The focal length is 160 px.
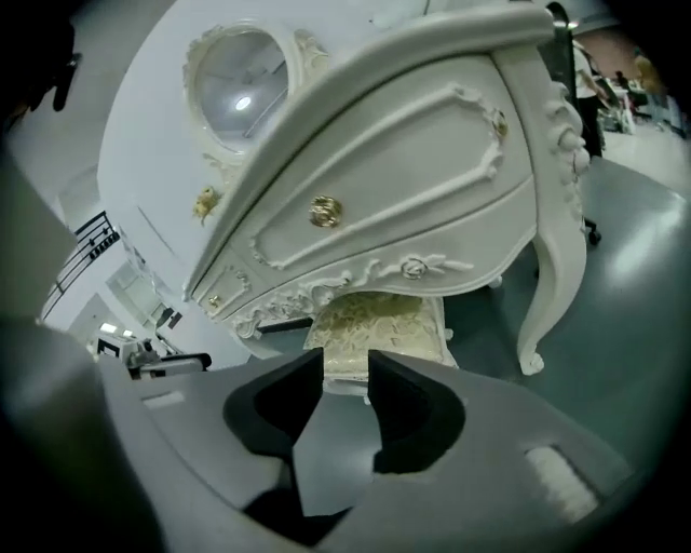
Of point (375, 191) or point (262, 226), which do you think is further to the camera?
point (262, 226)

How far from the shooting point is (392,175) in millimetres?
113

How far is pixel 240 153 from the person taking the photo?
1.549 ft

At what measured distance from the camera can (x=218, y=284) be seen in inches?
12.77

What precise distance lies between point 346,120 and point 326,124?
0.050 feet

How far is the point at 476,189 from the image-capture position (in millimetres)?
101

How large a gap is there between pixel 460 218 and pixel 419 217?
1.43 inches

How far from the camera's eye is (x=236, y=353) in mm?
1363

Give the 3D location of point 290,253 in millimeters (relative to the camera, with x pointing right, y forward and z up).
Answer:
(-75, 217, 27)

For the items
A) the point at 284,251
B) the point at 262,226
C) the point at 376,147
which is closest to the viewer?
the point at 376,147

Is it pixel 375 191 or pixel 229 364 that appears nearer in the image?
pixel 375 191

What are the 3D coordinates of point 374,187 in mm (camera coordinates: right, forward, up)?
(23, 124, 70)

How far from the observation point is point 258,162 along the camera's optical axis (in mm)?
123

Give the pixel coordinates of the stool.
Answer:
[379, 325]

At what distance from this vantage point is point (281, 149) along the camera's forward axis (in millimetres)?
115

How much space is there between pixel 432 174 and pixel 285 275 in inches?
9.34

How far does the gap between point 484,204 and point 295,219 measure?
18.4 cm

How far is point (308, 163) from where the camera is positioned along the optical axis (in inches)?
4.85
